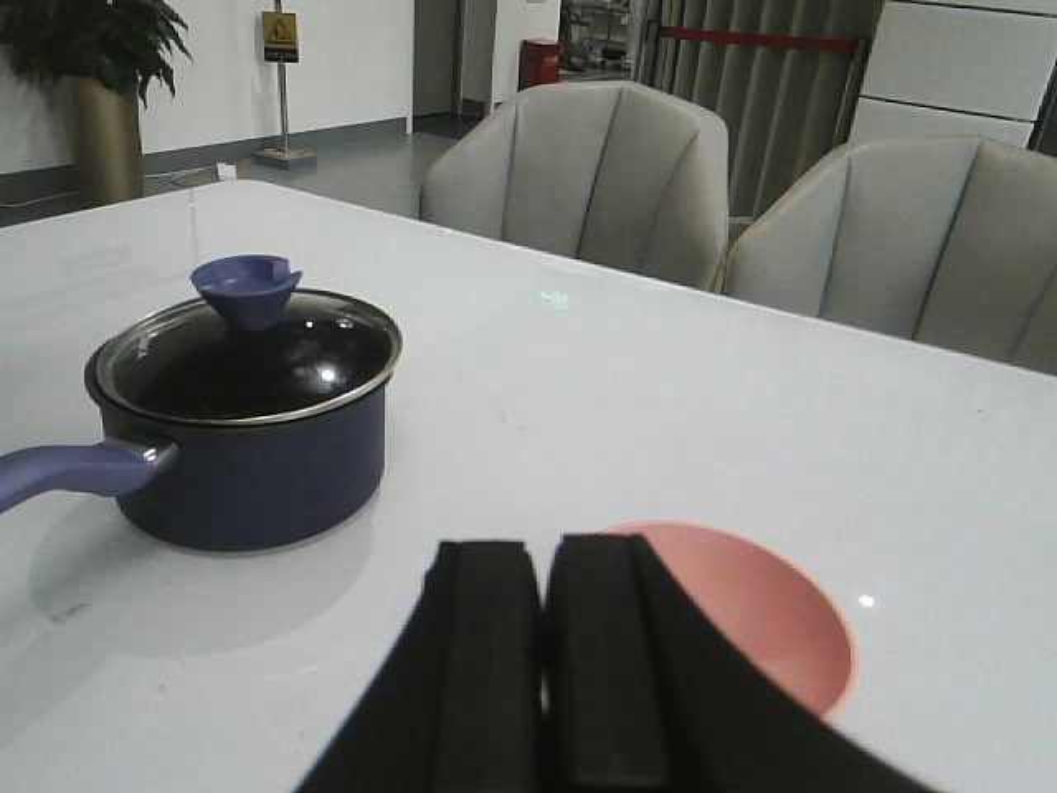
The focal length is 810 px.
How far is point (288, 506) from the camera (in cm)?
43.1
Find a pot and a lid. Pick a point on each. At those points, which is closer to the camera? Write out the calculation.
Pot: at (294, 422), depth ≈ 42.5 cm
Lid: at (185, 367), depth ≈ 47.2 cm
Depths: 42.5 < 47.2
Answer: pot
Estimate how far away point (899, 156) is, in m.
1.078
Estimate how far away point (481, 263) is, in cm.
94.3
